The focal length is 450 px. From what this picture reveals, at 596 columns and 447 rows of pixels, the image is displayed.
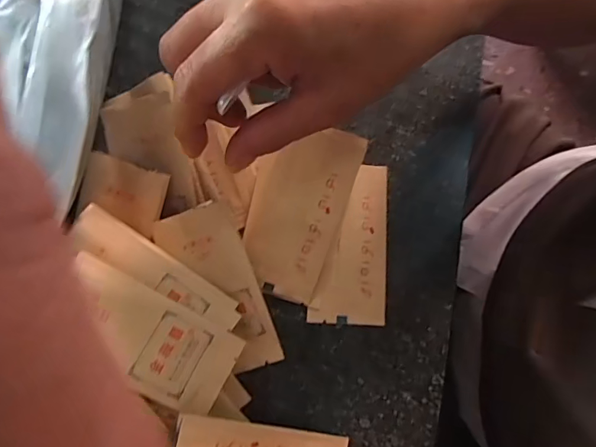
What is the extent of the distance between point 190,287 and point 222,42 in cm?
14.7

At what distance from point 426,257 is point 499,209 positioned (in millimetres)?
124

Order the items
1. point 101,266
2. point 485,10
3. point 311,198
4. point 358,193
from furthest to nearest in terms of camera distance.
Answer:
point 358,193 → point 311,198 → point 101,266 → point 485,10

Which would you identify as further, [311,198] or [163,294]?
[311,198]

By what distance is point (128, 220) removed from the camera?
0.28m

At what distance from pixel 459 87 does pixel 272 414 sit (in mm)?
273

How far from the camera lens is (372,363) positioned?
295mm

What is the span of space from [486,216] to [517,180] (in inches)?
1.86

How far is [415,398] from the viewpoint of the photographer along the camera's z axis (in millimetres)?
292

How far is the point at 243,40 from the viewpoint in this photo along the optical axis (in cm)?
17.3

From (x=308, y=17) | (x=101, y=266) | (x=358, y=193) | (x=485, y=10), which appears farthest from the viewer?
(x=358, y=193)

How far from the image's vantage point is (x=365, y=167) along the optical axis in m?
0.32

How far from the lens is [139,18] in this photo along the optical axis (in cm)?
35.0

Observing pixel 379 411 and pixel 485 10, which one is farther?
pixel 379 411

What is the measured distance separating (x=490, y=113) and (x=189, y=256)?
337 millimetres

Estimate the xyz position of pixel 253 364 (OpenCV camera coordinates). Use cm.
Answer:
(-2.9, 9.1, 28.6)

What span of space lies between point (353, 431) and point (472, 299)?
0.15 meters

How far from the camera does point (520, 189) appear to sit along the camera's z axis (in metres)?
0.40

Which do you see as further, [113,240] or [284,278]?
[284,278]

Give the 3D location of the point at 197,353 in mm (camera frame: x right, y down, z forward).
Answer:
(-59, 76, 259)

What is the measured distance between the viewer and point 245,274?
0.28m

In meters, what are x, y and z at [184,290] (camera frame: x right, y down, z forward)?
(-0.068, 0.040, 0.264)

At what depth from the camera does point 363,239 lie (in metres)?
0.31
